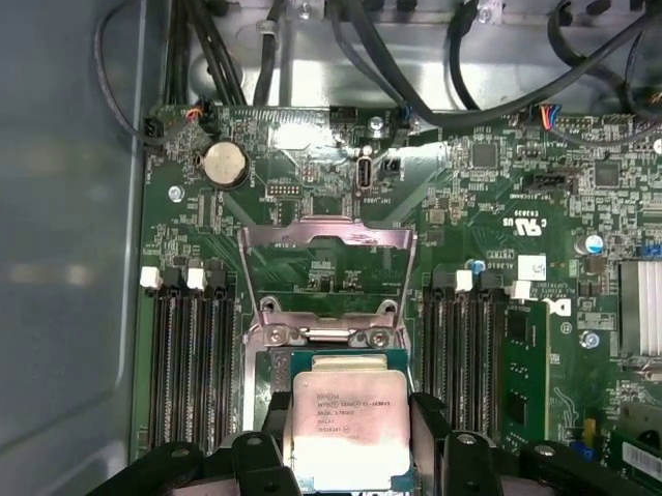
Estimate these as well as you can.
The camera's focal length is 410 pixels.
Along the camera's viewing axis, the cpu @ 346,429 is 0.153 m out.
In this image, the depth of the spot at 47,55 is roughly 0.133 m.
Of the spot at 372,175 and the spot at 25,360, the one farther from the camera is the spot at 372,175.
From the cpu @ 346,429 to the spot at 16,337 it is 0.114 m.
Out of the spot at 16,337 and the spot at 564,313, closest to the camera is the spot at 16,337.
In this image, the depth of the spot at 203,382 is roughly 0.188 m.
